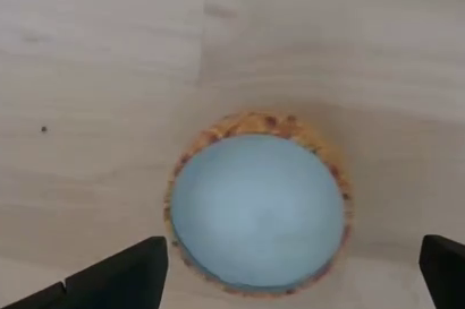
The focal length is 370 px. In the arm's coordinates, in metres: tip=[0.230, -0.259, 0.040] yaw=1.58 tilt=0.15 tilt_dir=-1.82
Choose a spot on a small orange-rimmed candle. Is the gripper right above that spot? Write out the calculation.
Small orange-rimmed candle: at (259, 208)
Spot straight below the gripper: (295, 236)
Error right in the picture ~ -0.011 m
Error up in the picture ~ 0.009 m
Picture right, in the arm's axes = (cos(yaw), sin(yaw)) = (cos(1.58), sin(1.58)) = (-0.009, 1.000)
Picture up, in the arm's axes = (-sin(yaw), cos(yaw)) = (-1.000, -0.009)
Move = error right * picture right + error up * picture up = -0.011 * (-0.009, 1.000) + 0.009 * (-1.000, -0.009) = (-0.009, -0.011) m
New position = tip + move = (0.230, -0.259) + (-0.009, -0.011) = (0.221, -0.270) m
Distance to move = sqrt((-0.009)**2 + (-0.011)**2) = 0.014 m
Lined up (within 0.02 m)? 0.014 < 0.02, so yes
